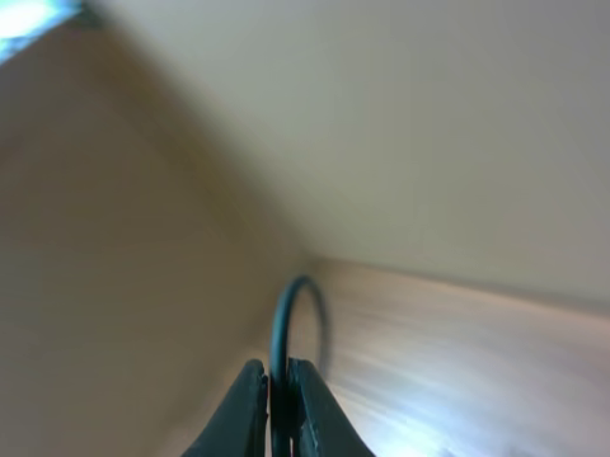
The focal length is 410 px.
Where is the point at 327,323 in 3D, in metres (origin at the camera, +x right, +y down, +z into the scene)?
(0.045, 0.199, 0.873)

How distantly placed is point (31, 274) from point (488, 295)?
0.813 metres

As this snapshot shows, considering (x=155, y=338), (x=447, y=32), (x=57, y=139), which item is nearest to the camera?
(x=447, y=32)

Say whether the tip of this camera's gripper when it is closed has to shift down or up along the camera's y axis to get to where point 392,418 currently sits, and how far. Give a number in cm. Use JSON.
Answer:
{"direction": "down", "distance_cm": 25.3}

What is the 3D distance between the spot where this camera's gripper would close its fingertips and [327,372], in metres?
0.715

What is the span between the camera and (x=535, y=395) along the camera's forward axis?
550 millimetres

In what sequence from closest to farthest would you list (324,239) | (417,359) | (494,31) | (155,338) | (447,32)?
(494,31) < (447,32) < (417,359) < (155,338) < (324,239)

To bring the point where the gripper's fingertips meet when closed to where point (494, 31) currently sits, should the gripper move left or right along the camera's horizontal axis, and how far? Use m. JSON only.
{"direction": "right", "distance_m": 0.184}

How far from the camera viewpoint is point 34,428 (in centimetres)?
73.7

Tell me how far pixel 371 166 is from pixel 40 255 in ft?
2.036

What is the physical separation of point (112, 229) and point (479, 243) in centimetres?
67.0

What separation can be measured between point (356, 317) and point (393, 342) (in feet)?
0.363

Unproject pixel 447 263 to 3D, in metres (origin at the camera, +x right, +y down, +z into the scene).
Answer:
(0.249, 0.061, 0.737)

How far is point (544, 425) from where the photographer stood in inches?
20.36

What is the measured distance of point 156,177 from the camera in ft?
2.776

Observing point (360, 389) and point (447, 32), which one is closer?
point (447, 32)

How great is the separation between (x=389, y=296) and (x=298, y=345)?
21.7cm

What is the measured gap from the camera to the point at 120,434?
820 millimetres

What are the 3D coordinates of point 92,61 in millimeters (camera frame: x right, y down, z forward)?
(-412, -323, 767)

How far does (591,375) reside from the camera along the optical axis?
53.4 centimetres

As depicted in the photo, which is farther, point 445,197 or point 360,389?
point 360,389

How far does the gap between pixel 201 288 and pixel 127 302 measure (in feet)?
0.517

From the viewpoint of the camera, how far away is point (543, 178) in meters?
0.489

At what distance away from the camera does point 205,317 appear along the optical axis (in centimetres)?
91.2

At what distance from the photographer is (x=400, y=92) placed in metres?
0.518

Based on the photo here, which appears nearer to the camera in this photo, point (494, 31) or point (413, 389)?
point (494, 31)

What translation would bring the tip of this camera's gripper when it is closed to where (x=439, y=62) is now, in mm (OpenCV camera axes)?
(151, -215, 360)
